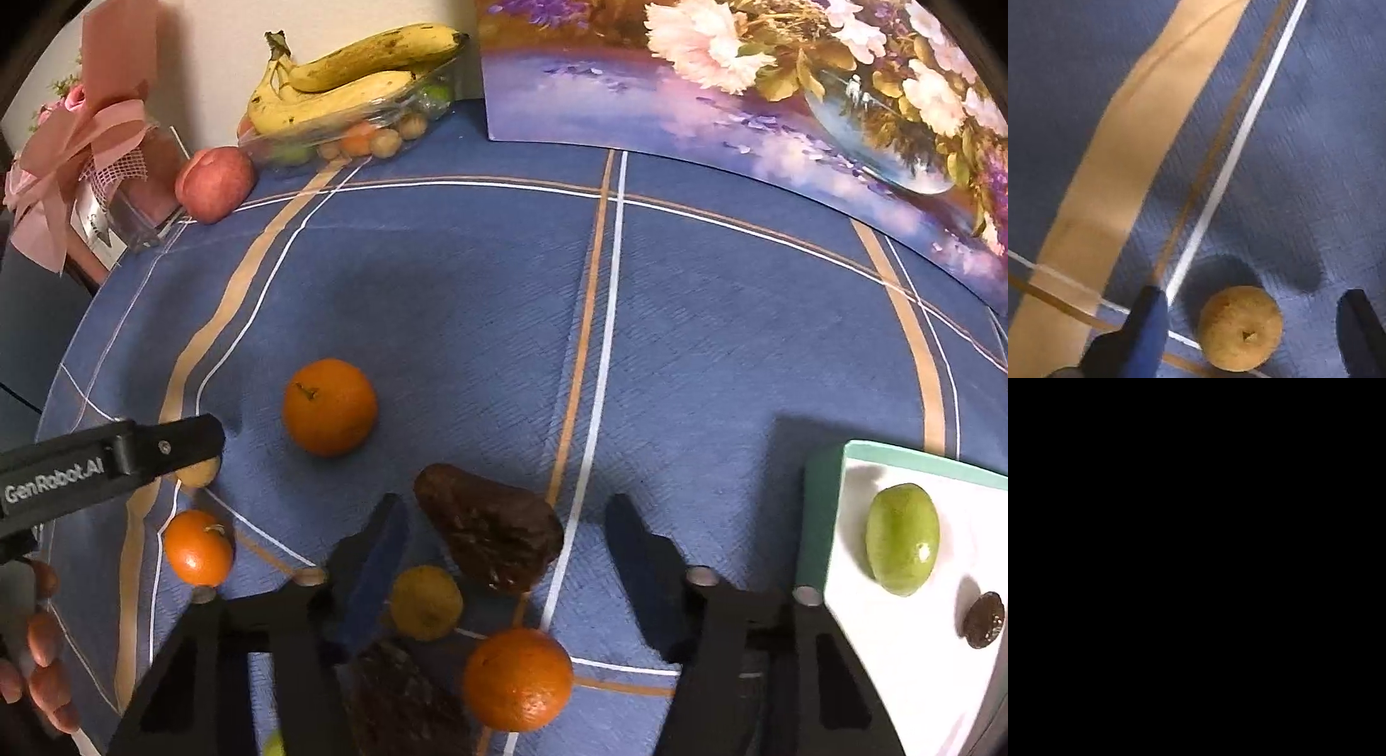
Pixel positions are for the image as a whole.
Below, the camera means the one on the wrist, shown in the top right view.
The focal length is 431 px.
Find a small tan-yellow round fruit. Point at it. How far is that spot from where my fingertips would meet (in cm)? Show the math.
Where the fingertips would meet: pixel (1246, 293), depth ≈ 13.1 cm
Small tan-yellow round fruit: pixel (1240, 328), depth ≈ 11.7 cm
Ahead = object depth - fingertip depth = 11.7 - 13.1 = -1.4 cm
Right of the fingertips ≈ -0.2 cm
Down from the fingertips ≈ 0.7 cm
Total distance = sqrt(ahead^2 + right^2 + down^2) = sqrt((-1.4)^2 + (-0.2)^2 + 0.7^2) = 1.6 cm
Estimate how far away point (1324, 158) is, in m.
0.155
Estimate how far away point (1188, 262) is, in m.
0.136
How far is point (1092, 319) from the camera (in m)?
0.125
